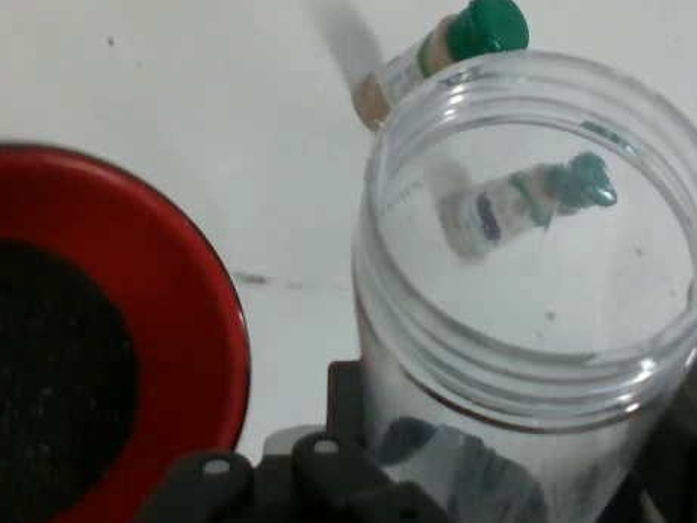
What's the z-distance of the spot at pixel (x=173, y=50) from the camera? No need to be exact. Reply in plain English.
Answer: The spot at pixel (x=173, y=50) appears at a camera distance of 46 centimeters.
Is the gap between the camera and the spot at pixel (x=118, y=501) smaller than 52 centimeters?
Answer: Yes
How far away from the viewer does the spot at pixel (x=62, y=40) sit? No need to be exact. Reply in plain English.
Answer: Seen from the camera, the spot at pixel (x=62, y=40) lies at a depth of 42 centimeters.
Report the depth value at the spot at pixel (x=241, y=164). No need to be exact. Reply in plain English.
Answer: The spot at pixel (x=241, y=164) appears at a camera distance of 46 centimeters.
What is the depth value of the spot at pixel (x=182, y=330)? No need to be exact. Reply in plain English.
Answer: The spot at pixel (x=182, y=330) lies at roughly 37 centimeters from the camera.
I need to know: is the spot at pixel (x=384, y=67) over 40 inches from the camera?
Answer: No
